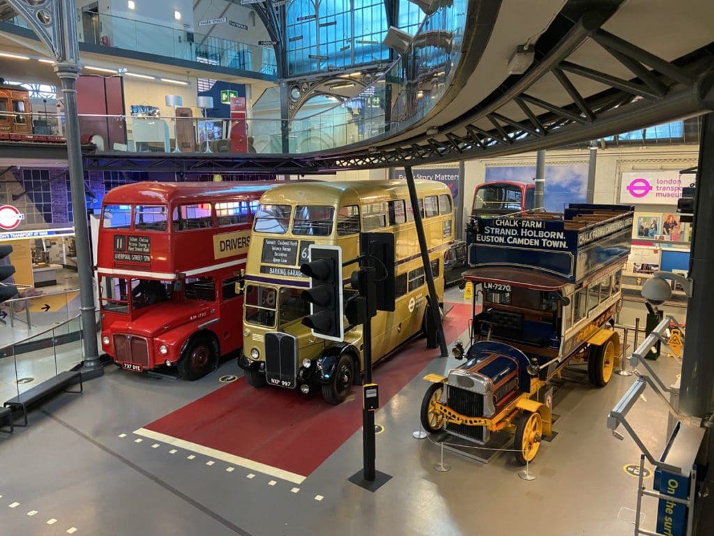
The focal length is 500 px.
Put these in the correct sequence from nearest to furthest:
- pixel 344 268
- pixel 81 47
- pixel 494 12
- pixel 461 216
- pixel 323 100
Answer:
pixel 494 12, pixel 344 268, pixel 81 47, pixel 461 216, pixel 323 100

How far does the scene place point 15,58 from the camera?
17.5m

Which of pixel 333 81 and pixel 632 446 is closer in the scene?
pixel 632 446

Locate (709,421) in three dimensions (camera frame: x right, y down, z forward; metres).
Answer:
(3.30, 1.44, 4.69)

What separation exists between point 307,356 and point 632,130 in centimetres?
635

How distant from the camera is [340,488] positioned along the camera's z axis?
6.57 m

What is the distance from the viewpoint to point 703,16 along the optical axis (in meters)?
3.07

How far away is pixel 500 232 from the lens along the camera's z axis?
835 centimetres

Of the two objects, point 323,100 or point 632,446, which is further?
point 323,100

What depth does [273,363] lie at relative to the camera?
898cm

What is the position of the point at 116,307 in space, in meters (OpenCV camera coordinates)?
(-5.10, 0.83, 10.58)

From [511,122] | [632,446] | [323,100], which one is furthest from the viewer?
[323,100]

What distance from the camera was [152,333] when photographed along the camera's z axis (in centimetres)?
972

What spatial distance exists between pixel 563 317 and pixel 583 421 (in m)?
1.89

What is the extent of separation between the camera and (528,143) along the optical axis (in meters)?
6.59

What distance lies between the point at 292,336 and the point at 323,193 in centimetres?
272

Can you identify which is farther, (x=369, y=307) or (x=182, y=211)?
(x=182, y=211)

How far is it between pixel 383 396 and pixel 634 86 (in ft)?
22.6

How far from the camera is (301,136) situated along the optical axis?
54.7 feet

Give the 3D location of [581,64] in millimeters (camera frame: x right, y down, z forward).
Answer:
(1989, -1804, 4438)

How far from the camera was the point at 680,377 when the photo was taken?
16.2ft

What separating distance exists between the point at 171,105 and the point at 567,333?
52.3 feet

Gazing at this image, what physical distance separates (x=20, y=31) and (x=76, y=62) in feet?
27.6
